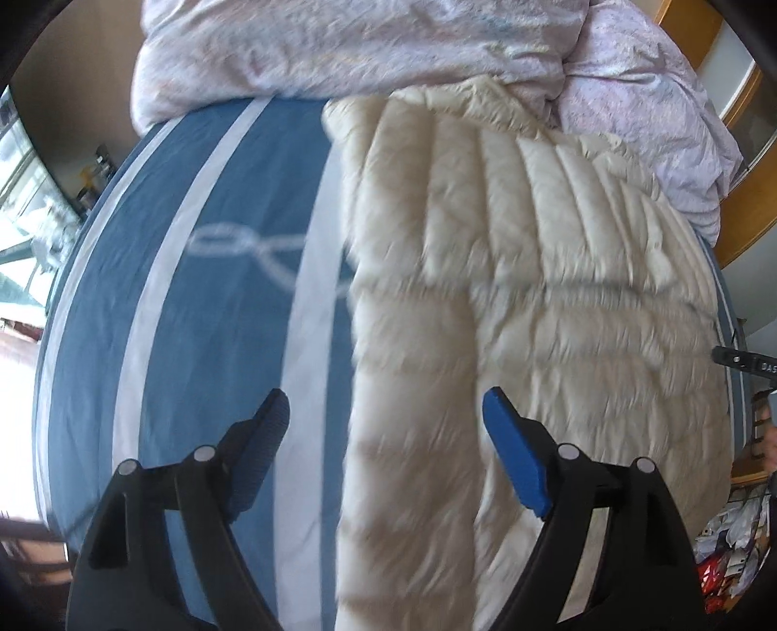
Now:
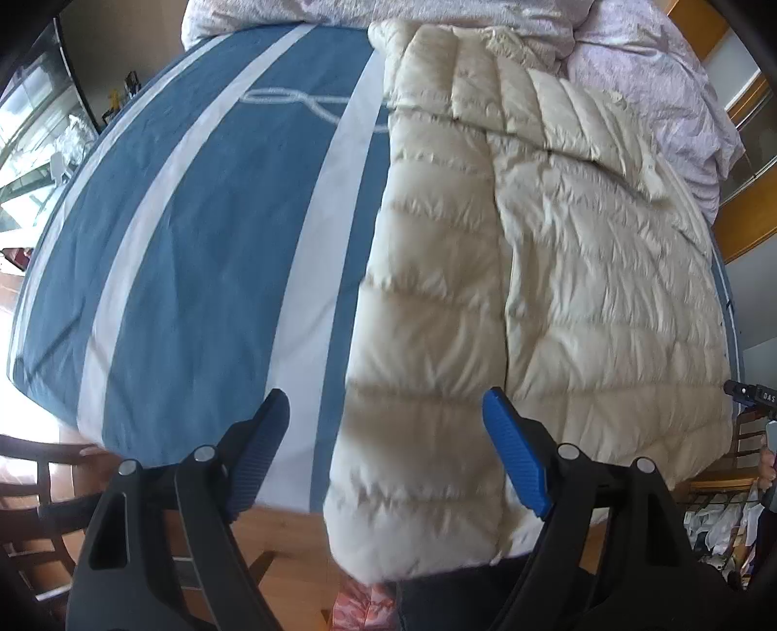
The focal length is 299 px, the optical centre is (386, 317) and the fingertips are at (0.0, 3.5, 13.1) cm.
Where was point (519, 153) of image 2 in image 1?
[508, 306]
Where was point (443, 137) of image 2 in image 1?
[414, 322]
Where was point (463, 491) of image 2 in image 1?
out of view
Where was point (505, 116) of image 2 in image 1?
[493, 258]
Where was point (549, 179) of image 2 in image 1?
[543, 339]
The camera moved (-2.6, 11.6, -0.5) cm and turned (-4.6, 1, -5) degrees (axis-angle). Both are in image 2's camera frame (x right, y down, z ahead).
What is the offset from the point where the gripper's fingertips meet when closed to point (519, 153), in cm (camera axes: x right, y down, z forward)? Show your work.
Same point in image 1: (508, 306)
Lens distortion: too large to triangulate
Depth: about 19.7 cm
Right of the camera: about 10.7 cm
Down from the camera: about -13.2 cm
From the fingertips = (right, down, depth) - fingertips = (10.7, -13.2, 19.7) - (0.0, 3.5, 13.1) = (10.7, -16.7, 6.6) cm
Between the fingers? no
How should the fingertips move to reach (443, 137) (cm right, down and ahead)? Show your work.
Same point in image 1: (414, 322)
Lens distortion: too large to triangulate
Depth: about 17.9 cm
Right of the camera: about 3.9 cm
Down from the camera: about -12.6 cm
From the fingertips = (right, down, depth) - fingertips = (3.9, -12.6, 17.9) - (0.0, 3.5, 13.1) = (3.9, -16.1, 4.8) cm
Between the fingers? no
